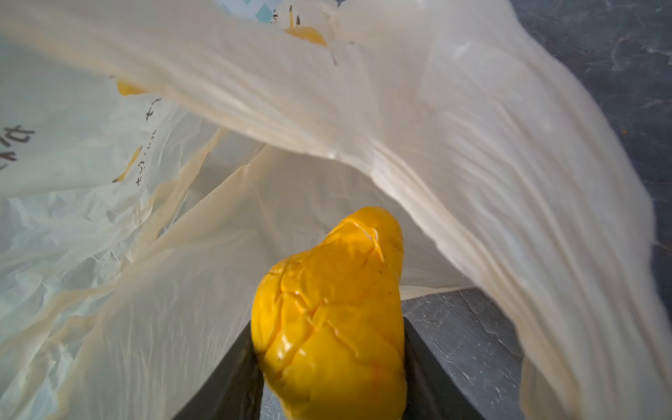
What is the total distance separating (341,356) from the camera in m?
0.067

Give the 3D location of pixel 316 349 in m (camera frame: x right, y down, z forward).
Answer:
(-0.004, 0.040, 0.068)

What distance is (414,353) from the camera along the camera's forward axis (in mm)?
77

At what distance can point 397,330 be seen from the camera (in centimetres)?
7.7

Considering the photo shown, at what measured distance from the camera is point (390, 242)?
3.70 inches

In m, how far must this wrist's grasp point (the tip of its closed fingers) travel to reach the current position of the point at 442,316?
0.120

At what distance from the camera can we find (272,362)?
2.81 inches

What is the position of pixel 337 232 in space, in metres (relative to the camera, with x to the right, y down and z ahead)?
(0.003, 0.012, 0.098)

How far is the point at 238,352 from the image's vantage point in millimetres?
78

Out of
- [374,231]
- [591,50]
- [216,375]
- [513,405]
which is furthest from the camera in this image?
[591,50]

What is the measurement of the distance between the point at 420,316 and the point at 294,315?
5.66 inches

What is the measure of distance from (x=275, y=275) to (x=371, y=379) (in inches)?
1.67

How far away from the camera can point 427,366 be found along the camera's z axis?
0.072 metres

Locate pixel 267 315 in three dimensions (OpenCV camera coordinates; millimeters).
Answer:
(-21, 35, 77)

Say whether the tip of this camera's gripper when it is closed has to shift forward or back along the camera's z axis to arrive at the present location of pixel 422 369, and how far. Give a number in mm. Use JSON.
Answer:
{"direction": "back", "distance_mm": 23}

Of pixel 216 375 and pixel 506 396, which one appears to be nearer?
pixel 216 375

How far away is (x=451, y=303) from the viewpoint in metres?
0.174

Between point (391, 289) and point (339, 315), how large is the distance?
0.076 ft

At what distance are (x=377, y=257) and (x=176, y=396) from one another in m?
0.234

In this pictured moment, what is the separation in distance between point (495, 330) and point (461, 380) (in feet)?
0.128

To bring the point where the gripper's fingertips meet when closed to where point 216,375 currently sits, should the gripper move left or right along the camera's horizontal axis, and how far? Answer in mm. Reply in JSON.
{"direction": "left", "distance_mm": 32}

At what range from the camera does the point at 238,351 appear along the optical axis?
0.079m

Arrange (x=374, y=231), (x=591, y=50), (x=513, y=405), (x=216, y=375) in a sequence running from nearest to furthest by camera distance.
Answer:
(x=216, y=375) → (x=374, y=231) → (x=513, y=405) → (x=591, y=50)

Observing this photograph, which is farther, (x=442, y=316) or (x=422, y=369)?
(x=442, y=316)

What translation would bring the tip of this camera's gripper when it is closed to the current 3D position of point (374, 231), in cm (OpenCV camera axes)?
(1.9, -3.9, 0.0)

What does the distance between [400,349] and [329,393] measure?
0.025 metres
